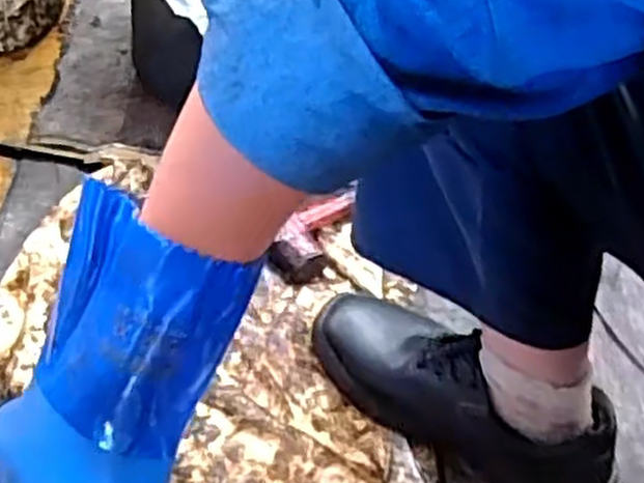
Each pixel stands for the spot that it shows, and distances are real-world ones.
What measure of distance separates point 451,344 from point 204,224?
0.378m

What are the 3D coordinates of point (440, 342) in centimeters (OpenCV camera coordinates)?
(9.1, 8.0, 69.8)

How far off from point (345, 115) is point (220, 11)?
6.7cm

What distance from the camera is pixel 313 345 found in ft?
2.548

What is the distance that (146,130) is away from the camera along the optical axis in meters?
0.895

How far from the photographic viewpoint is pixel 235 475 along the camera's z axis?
0.696 meters

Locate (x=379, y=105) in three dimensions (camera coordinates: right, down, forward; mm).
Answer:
(21, -54, 316)

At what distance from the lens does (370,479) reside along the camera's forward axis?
0.692 m

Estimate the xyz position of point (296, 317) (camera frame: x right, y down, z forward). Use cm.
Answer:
(-2.9, 7.1, 78.7)

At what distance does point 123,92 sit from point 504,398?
0.547 metres

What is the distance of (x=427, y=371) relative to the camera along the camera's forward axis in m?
0.705

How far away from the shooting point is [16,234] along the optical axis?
808 millimetres

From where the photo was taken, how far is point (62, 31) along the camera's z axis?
984 mm

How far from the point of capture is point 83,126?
887 millimetres

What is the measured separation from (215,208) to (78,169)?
55.1 centimetres

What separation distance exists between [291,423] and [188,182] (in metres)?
0.413

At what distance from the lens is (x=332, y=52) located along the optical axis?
0.303m
